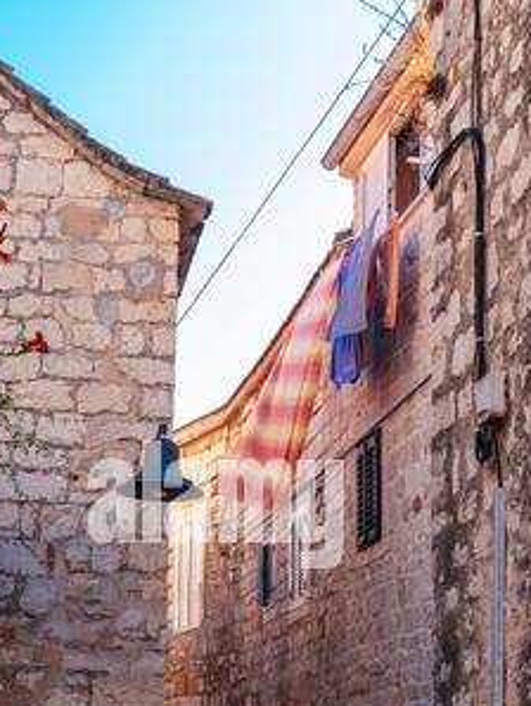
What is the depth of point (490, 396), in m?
5.055
